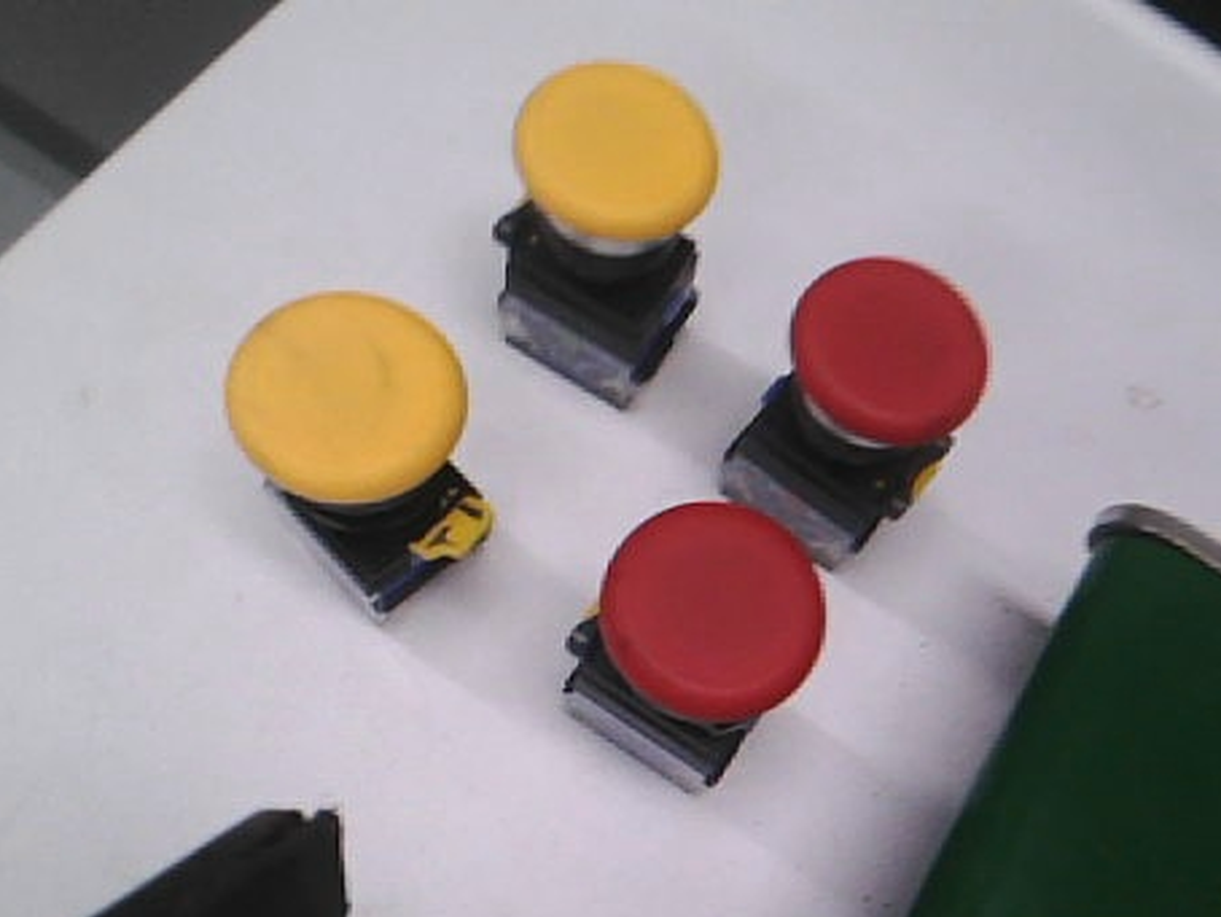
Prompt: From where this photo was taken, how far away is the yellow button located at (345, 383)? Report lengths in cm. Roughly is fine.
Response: 22 centimeters

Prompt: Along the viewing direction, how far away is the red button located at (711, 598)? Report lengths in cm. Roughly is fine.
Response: 22 centimeters

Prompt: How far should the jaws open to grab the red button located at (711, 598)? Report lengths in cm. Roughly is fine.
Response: 4 centimeters

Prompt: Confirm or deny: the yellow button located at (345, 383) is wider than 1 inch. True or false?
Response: true

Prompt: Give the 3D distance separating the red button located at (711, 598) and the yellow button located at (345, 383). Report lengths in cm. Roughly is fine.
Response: 7 centimeters

